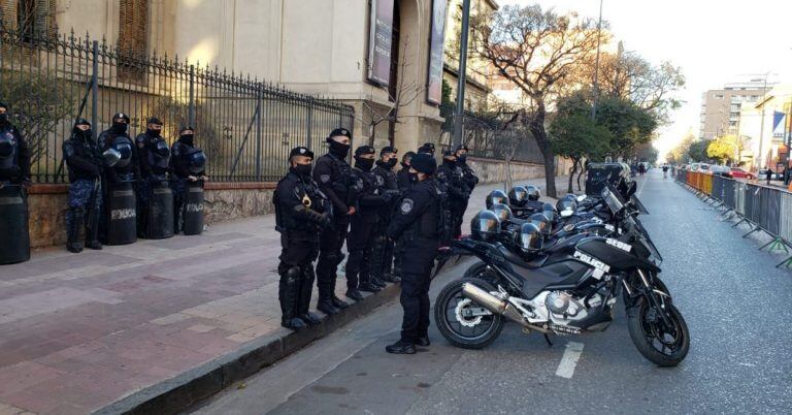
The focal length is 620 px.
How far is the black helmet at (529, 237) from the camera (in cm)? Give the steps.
Endpoints: (530, 222), (530, 253)
True size ≈ 29.4 cm
Size in the image = 253 − 222 = 31 px
Distance = focal length × true size / size in the image = 620 × 29.4 / 31 = 588.0 cm
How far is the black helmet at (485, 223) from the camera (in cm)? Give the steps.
Endpoints: (486, 209), (486, 241)
True size ≈ 31.0 cm
Size in the image = 241 − 209 = 32 px
Distance = focal length × true size / size in the image = 620 × 31.0 / 32 = 600.6 cm
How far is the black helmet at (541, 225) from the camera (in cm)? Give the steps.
Endpoints: (531, 215), (551, 233)
True size ≈ 29.0 cm
Size in the image = √((551 − 531)² + (233 − 215)²) = 27 px
Distance = focal length × true size / size in the image = 620 × 29.0 / 27 = 665.9 cm
